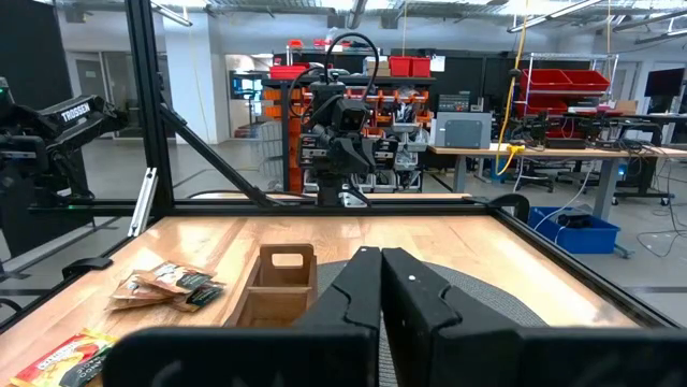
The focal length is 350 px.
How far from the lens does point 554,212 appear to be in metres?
2.425

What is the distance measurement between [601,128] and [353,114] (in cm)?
269.7

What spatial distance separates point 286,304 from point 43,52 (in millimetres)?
2936

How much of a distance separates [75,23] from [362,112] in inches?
210.09

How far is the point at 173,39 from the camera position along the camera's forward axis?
468.9 centimetres

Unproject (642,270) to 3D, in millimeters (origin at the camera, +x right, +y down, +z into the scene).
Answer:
(1838, 462, 2145)

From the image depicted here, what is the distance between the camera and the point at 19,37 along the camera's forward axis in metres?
2.144

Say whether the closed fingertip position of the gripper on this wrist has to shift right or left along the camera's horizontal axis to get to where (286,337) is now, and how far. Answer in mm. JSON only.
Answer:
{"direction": "left", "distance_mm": 17}

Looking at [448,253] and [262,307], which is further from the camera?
[448,253]

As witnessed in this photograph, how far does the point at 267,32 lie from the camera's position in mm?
4695

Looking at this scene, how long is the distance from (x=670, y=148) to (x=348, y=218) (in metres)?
2.743

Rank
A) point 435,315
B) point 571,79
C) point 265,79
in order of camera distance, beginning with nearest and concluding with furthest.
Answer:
point 435,315 < point 265,79 < point 571,79

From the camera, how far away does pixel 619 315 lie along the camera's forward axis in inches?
16.27

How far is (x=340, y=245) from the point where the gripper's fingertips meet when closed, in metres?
0.505

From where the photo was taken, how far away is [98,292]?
459mm

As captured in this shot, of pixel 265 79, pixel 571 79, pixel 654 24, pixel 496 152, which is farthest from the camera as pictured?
pixel 654 24

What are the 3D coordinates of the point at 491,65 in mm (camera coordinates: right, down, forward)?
(1708, -1527, 4083)

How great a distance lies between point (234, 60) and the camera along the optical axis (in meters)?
4.761

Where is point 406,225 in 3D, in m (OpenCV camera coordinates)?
(0.123, 0.060, 0.707)

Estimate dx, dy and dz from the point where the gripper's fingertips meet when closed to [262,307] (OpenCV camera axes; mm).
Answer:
(-100, 103, 269)

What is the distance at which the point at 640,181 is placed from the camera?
3.306 meters

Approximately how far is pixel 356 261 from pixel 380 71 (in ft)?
7.385

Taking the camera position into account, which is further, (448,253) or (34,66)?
(34,66)

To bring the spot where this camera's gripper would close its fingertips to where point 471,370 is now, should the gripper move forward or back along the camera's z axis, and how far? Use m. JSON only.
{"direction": "back", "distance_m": 0.062}

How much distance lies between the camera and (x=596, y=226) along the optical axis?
234.3cm

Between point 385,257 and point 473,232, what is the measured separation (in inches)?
24.51
